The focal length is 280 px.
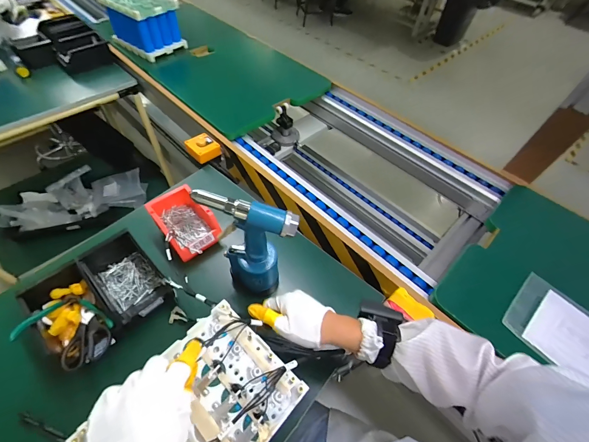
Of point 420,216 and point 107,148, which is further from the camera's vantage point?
point 107,148

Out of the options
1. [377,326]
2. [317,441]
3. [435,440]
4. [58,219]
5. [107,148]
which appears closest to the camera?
[377,326]

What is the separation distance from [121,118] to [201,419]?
213.8 cm

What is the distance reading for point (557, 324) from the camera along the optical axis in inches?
23.46

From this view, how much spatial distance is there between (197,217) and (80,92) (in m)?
0.989

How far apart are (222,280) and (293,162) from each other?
1032 millimetres

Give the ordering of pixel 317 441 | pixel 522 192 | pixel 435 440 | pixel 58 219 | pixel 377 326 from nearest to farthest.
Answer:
pixel 377 326
pixel 317 441
pixel 522 192
pixel 435 440
pixel 58 219

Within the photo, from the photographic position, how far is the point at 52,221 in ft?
4.533

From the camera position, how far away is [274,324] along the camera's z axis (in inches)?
17.01

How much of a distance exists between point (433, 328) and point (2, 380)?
0.874 metres

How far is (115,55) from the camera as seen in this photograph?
1.194 meters

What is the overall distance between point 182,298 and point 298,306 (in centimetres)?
26.9

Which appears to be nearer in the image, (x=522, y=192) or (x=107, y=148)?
(x=522, y=192)

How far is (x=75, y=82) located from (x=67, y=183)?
515 millimetres

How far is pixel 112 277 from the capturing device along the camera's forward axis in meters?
0.620

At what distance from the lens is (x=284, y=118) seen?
1058mm

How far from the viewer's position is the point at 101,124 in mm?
1610

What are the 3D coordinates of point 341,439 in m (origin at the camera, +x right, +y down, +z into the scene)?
(0.087, 0.410, 0.532)

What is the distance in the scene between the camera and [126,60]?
46.64 inches

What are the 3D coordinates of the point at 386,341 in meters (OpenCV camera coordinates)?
(0.135, 0.175, 0.413)

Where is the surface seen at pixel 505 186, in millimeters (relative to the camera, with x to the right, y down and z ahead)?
(677, -109, 908)

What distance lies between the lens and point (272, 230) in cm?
43.8

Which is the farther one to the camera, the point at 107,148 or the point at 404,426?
the point at 107,148
